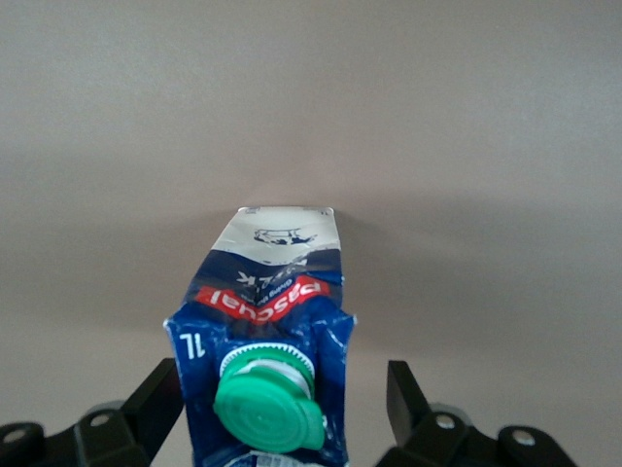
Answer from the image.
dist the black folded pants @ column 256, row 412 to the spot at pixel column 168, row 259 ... not in view
